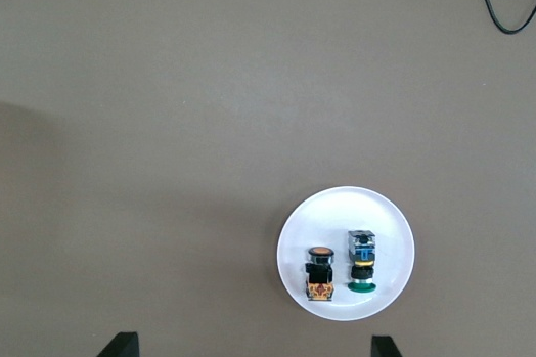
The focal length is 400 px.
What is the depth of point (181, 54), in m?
0.510
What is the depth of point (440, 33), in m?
0.513
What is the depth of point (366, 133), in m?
0.528
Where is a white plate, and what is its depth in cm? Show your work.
Position in the image: (324, 219)
Endpoints: (277, 253), (413, 253)
Size in the image = 413 - 277 = 136 px
Actual size: about 18.5 cm
Depth = focal length * actual size / size in the image = 400 * 18.5 / 136 = 54.4 cm
